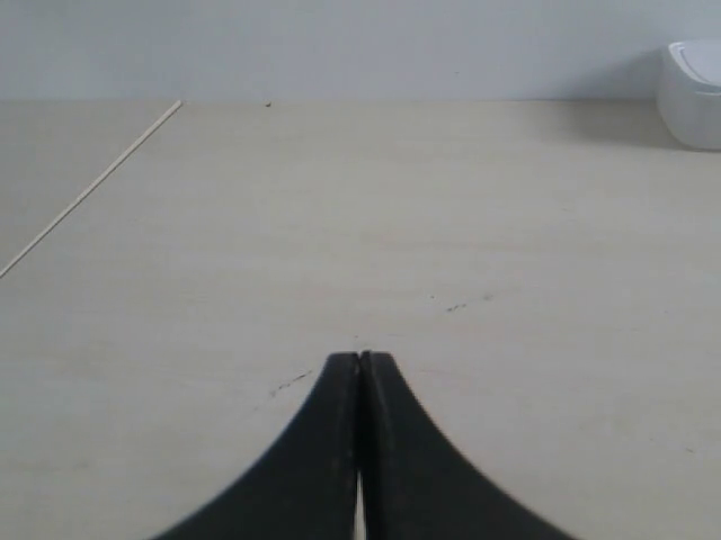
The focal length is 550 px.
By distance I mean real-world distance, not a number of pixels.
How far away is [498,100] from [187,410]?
0.491 m

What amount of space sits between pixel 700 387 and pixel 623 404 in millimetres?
46

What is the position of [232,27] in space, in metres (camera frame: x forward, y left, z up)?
(0.638, 0.144, 0.249)

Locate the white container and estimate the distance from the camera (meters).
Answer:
[693,95], 0.496 meters

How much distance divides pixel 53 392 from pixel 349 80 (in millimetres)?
460

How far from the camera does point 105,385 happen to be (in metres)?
0.350

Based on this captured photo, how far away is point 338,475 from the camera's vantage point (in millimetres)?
72

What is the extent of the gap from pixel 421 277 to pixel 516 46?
333mm

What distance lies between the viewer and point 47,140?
65.6 centimetres

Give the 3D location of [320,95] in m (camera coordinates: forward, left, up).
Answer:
(0.678, 0.046, 0.184)

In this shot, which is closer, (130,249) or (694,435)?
(694,435)

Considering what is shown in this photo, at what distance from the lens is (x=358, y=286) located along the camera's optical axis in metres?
0.405

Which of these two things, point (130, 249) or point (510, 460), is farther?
point (130, 249)

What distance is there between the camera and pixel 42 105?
2.456 feet

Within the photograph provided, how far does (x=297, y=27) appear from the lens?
0.628 metres

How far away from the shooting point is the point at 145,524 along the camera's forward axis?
0.276m

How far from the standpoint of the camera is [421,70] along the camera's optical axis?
638 mm

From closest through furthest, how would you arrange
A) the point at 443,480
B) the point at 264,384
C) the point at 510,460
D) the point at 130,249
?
the point at 443,480 < the point at 510,460 < the point at 264,384 < the point at 130,249
